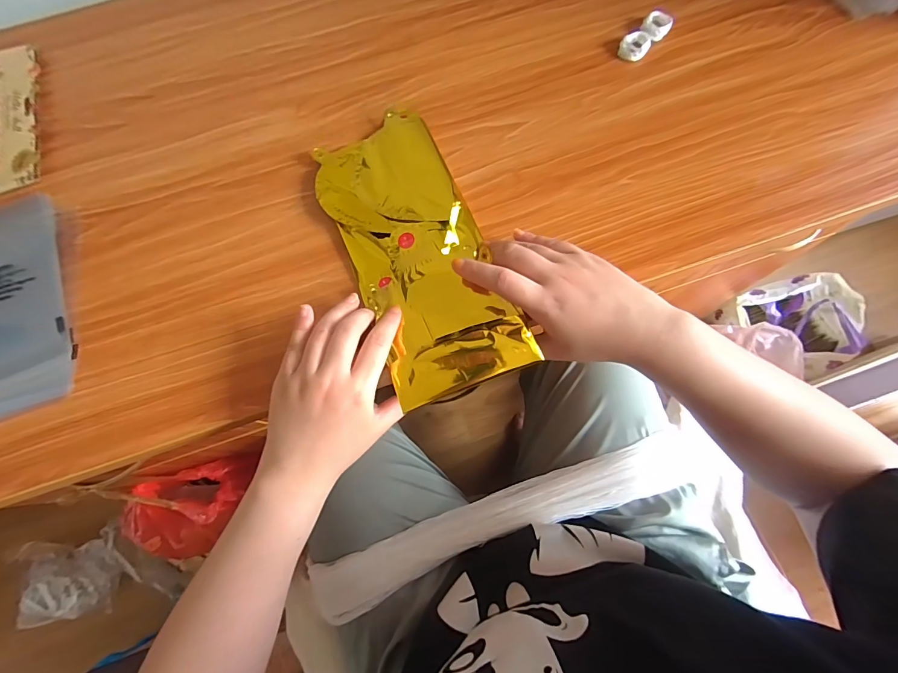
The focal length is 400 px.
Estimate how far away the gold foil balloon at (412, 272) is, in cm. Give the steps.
Edge pixels: (389, 112), (496, 377)
Real size parallel to the image plane: about 26.1 cm
Apparent size = sqrt((496 - 389)^2 + (377 - 112)^2) = 286 px
Depth = focal length * real size / apparent size = 400 * 26.1 / 286 = 36.5 cm
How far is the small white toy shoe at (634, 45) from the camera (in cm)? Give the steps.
Edge pixels: (618, 45), (651, 45)
Real size parallel to the image plane: about 3.5 cm
Apparent size = 651 - 618 = 33 px
Depth = focal length * real size / apparent size = 400 * 3.5 / 33 = 42.4 cm
